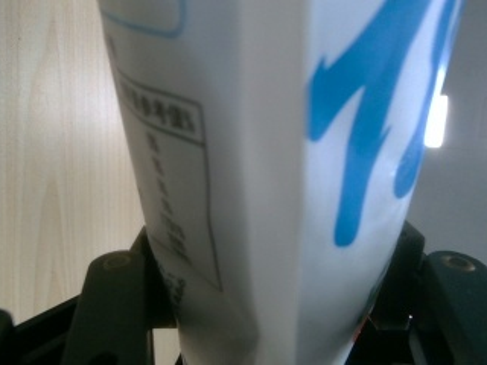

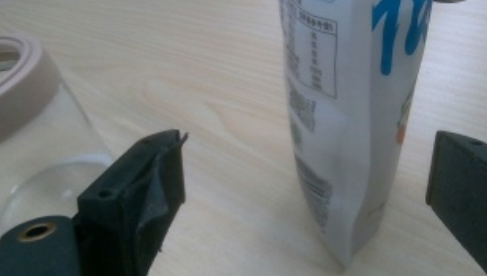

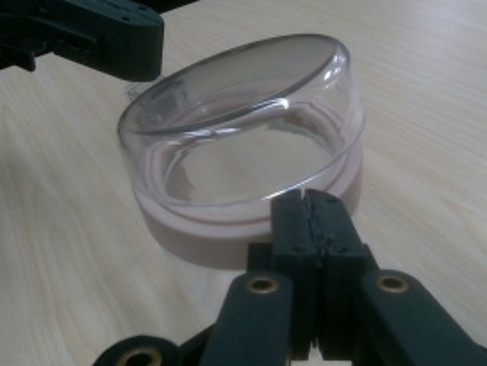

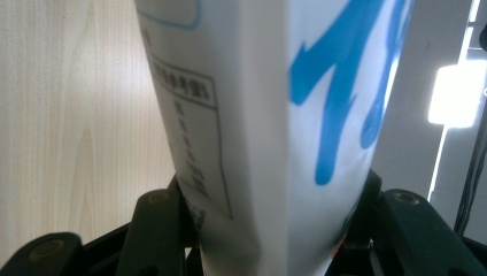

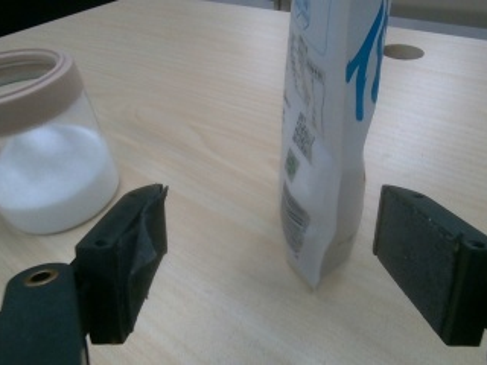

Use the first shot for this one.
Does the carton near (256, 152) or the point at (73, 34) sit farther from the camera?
the point at (73, 34)
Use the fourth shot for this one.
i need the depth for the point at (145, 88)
~10.0 in
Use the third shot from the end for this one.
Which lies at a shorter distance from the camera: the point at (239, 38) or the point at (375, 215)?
the point at (375, 215)
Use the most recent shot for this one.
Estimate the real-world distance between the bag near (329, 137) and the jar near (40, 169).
~6.2 in
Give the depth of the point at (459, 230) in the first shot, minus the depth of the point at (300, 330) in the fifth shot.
50.8 in
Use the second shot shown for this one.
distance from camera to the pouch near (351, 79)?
~3.9 in
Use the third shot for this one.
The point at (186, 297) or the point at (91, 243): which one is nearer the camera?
the point at (186, 297)
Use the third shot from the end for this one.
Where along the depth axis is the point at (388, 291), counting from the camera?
~2.5 in
